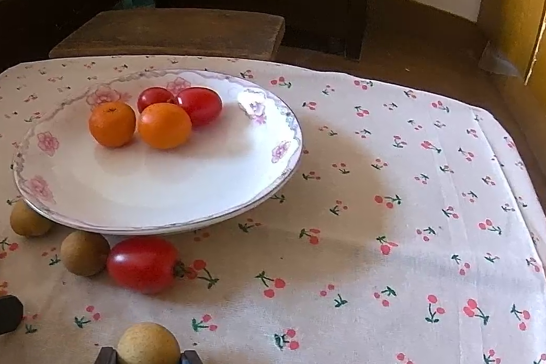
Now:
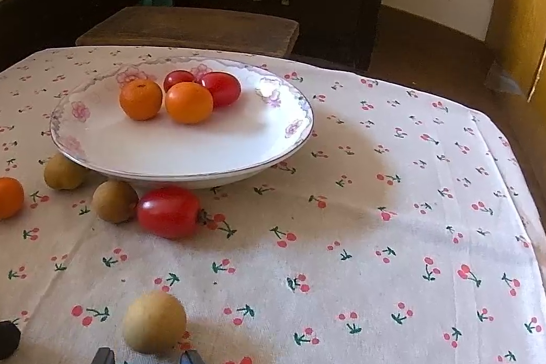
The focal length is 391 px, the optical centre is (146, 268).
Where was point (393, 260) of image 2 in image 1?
[393, 302]
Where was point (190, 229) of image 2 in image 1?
[166, 284]
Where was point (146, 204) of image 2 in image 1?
[118, 257]
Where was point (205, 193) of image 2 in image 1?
[183, 237]
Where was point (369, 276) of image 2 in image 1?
[366, 325]
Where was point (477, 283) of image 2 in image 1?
[485, 320]
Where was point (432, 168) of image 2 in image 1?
[435, 182]
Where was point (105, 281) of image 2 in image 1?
[78, 345]
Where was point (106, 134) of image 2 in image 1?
[76, 167]
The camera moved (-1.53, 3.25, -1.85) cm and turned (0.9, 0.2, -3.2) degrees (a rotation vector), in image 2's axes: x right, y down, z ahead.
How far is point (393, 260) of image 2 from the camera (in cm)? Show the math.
Same point in image 1: (393, 302)
Lens distortion: too large to triangulate
Estimated depth ≈ 19.2 cm
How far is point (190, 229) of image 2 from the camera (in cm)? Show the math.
Same point in image 1: (166, 284)
Lens distortion: small
Corrected for the turn = (166, 284) rotated by (-0.9, -0.2, 3.2) degrees = (164, 291)
Parallax in y = 291 - 229 = 62 px
Pixels from centre = 291 - 268 = 23 px
Depth = (focal length * move down - pixels from centre * move ahead) / parallax = (391 * 3.25 - 23 * (-1.85)) / 62 = (1270.75 - (-42.55)) / 62 = 1313.3 / 62 = 21.2 cm
